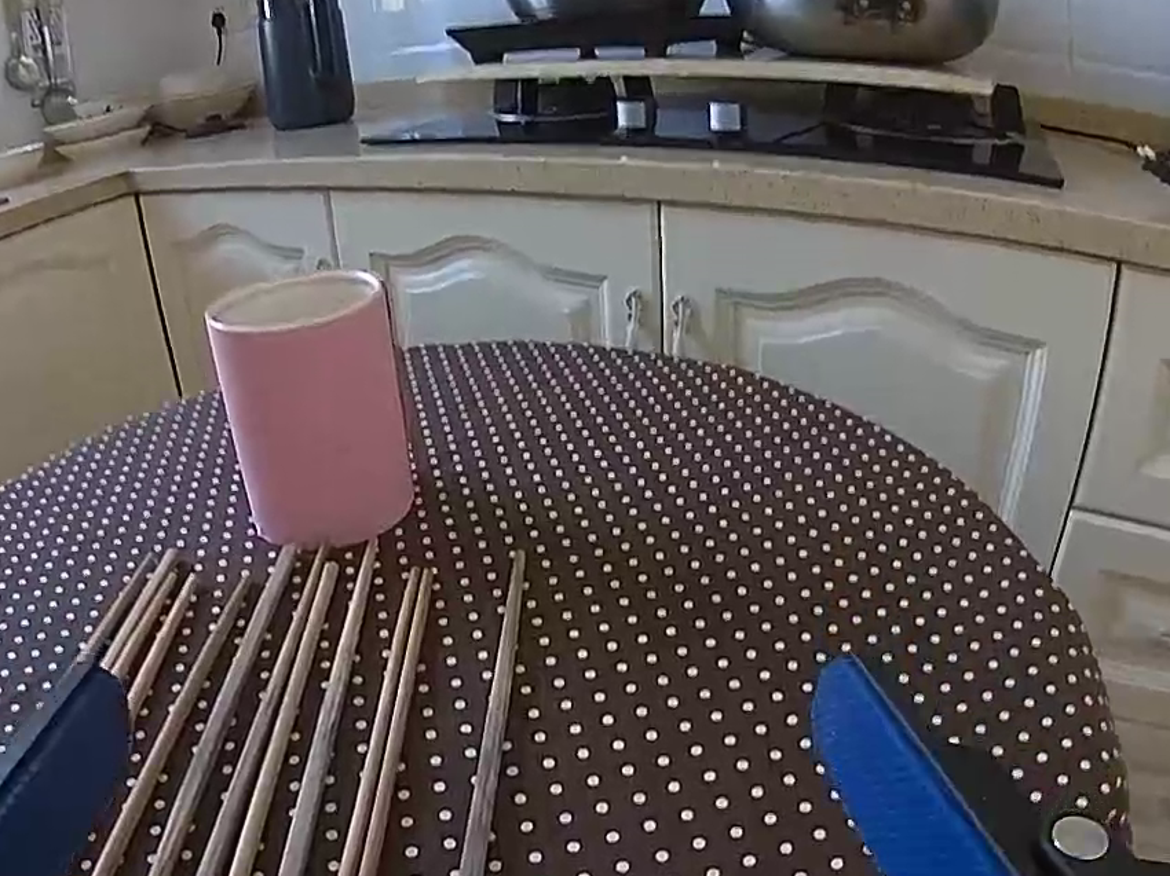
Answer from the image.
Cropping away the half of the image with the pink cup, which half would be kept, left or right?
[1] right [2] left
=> 1
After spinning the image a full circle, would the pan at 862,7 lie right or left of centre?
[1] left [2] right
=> 2
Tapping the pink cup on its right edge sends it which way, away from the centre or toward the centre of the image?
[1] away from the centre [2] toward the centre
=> 1
